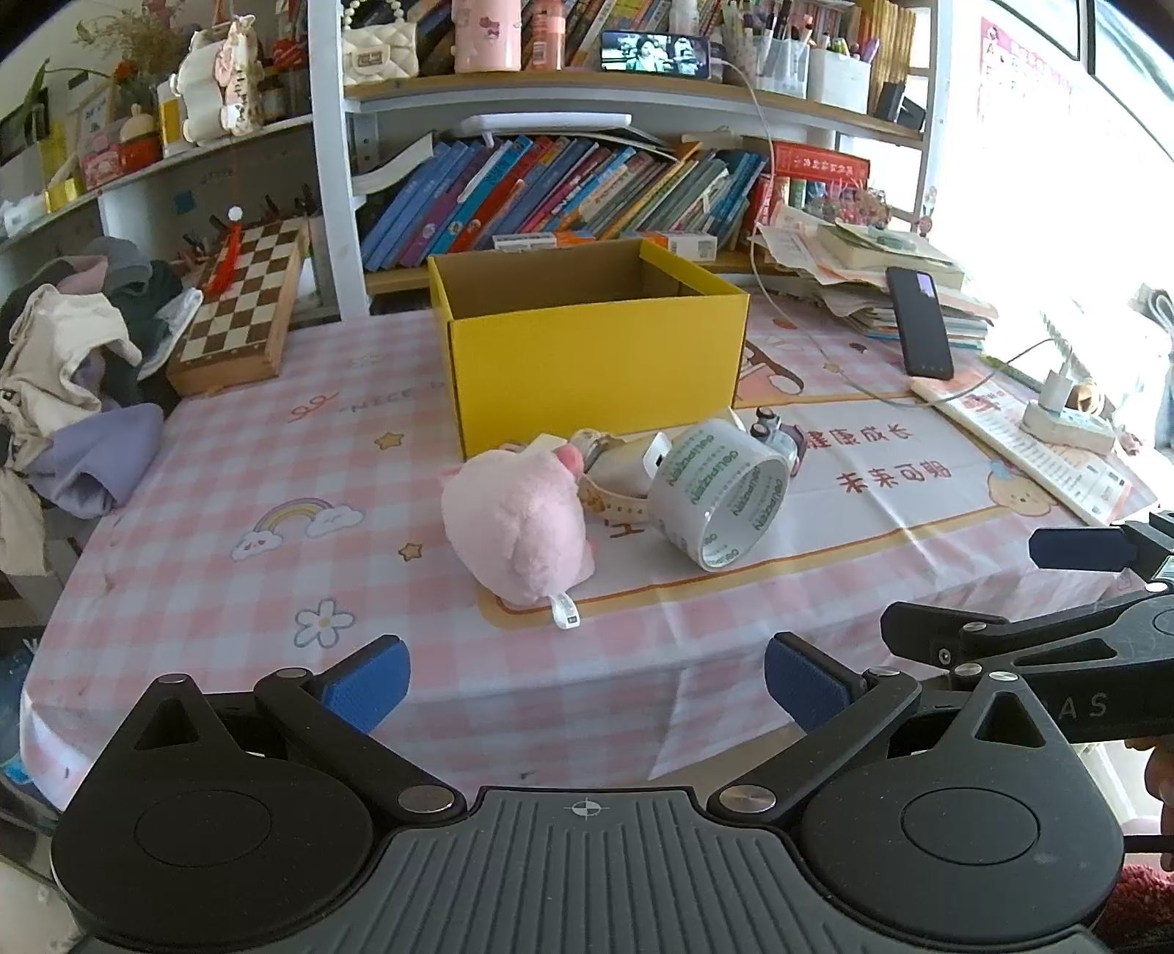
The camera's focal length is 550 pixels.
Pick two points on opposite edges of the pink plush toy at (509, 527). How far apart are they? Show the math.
Physical size ≈ 7.6 cm
Endpoints: (447, 534), (583, 520)
Apparent size = √((583 − 447)² + (534 − 520)²) = 137 px
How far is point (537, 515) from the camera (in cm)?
27.3
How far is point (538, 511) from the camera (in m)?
0.274
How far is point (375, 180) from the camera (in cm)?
60.6
